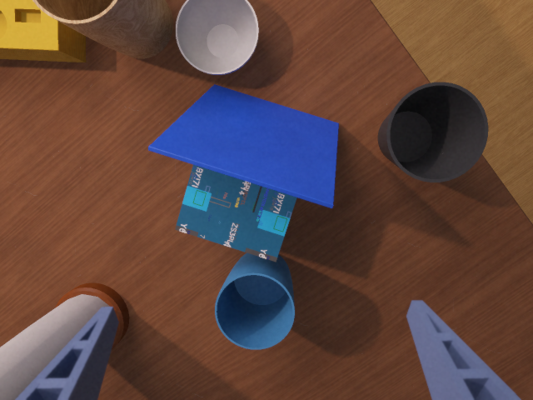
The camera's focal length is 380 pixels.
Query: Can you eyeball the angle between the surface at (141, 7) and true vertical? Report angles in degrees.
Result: 1 deg
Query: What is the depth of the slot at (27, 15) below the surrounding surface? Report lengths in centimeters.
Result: 0.9 cm
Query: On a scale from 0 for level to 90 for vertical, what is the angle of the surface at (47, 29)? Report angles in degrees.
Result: 0 deg
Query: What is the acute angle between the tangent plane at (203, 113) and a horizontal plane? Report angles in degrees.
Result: 63 deg
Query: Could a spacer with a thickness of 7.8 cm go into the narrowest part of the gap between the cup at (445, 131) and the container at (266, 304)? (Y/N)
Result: Y
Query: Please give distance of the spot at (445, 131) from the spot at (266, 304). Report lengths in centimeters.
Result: 28.5 cm
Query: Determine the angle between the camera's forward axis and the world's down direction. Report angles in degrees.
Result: 8 deg
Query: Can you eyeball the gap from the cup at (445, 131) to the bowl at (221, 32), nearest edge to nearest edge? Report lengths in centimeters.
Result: 15.4 cm
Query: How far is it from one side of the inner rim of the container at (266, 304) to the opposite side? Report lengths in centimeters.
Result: 7.4 cm
